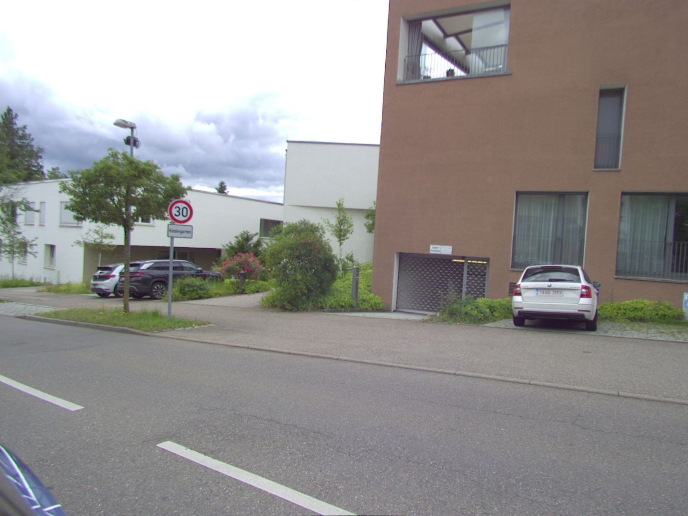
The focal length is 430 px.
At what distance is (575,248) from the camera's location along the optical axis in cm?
1392

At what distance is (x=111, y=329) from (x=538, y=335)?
9639 millimetres

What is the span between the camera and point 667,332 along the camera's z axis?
353 inches

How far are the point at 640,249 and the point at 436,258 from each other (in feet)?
21.6

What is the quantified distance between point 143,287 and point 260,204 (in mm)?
24334

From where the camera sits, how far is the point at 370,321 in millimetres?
10926

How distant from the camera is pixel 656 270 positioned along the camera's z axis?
1301 cm

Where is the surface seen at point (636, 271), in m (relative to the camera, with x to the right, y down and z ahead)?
(9.15, 0.43, 13.14)

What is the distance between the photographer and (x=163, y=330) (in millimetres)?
10137

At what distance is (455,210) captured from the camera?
1509 centimetres

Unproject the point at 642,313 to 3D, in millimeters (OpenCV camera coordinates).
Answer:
(8431, 1514, 11844)

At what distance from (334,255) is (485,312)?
5231 millimetres

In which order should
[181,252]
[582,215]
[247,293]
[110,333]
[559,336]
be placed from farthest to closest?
[181,252] > [247,293] > [582,215] > [110,333] > [559,336]

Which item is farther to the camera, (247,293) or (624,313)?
(247,293)

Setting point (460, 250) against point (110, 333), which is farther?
point (460, 250)

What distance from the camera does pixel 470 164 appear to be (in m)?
14.9

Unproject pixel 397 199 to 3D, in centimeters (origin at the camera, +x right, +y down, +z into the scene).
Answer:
(202, -214, 1602)

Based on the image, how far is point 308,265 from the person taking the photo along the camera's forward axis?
1384 centimetres

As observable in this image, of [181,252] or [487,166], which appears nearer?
[487,166]

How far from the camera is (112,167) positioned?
1090cm

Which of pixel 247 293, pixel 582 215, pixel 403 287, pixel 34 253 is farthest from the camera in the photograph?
pixel 34 253

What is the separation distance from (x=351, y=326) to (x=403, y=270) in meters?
7.19

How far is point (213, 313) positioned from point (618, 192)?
43.2 feet
